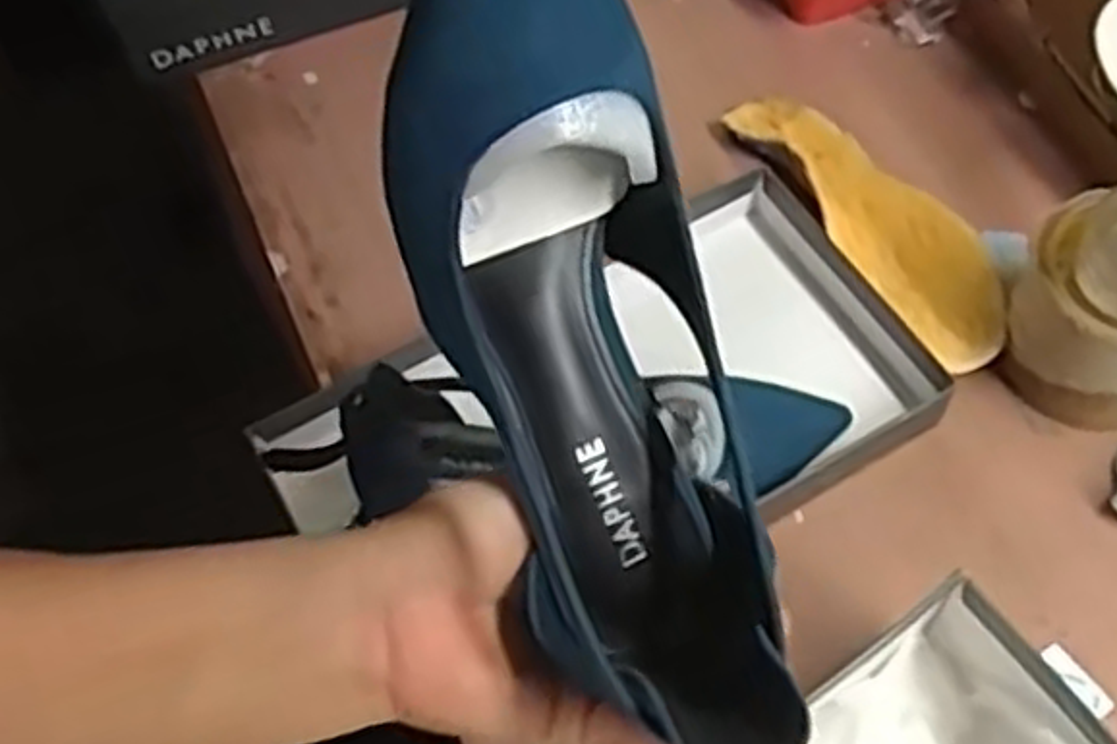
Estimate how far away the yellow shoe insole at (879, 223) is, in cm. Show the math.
Endpoints: (758, 101), (995, 361)
True size ≈ 19.2 cm
Apparent size = √((995 - 758)² + (361 - 101)²) = 352 px
Focal length ≈ 1240 px
Depth = focal length × true size / apparent size = 1240 × 19.2 / 352 = 67.6 cm
